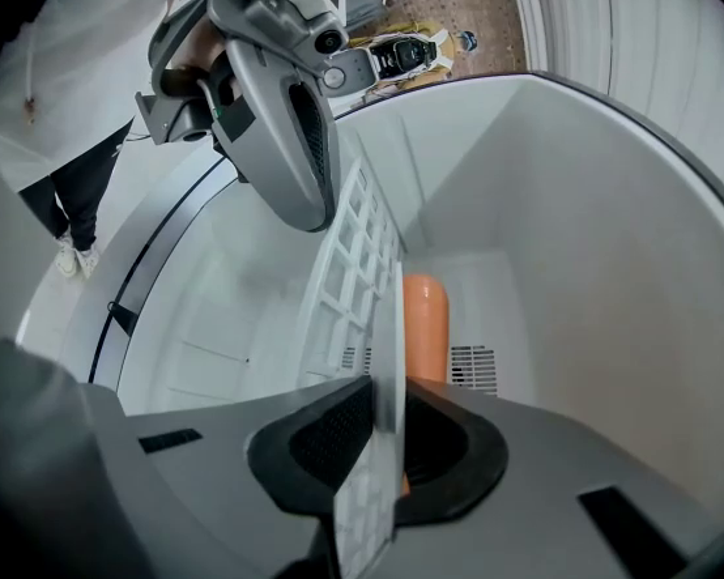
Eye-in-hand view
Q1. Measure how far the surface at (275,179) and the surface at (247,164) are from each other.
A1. 1.6 centimeters.

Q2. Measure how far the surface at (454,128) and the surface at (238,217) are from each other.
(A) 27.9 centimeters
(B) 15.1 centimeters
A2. (A) 27.9 centimeters

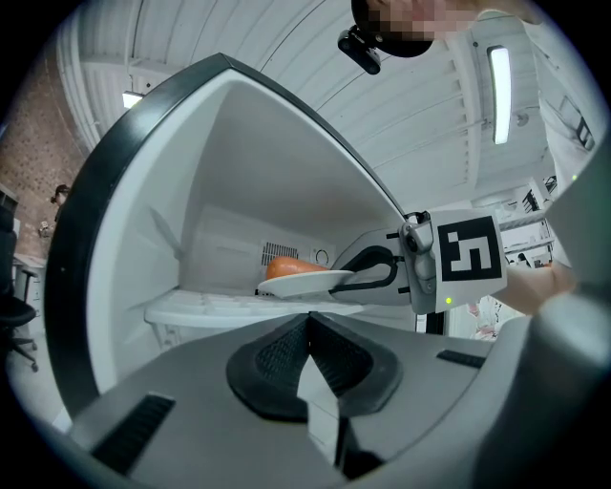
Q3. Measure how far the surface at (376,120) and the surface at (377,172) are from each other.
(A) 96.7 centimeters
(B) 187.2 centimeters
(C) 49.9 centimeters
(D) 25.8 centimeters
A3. (A) 96.7 centimeters

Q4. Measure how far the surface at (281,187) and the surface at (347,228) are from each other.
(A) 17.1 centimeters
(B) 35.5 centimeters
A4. (A) 17.1 centimeters

